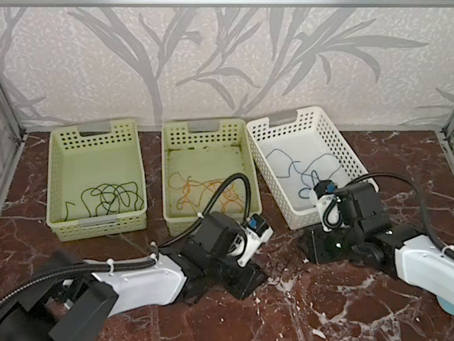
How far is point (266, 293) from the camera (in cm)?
93.6
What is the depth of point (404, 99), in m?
1.22
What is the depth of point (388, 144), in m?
1.21
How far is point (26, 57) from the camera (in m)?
1.10
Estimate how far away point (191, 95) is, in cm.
120.0
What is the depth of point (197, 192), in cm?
110.5
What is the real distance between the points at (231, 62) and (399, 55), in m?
0.41
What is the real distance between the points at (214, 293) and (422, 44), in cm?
75.7
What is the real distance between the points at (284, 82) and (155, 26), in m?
0.36
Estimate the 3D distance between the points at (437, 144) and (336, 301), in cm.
57.1
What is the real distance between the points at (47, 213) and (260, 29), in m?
0.63
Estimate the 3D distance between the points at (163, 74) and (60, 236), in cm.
46.4
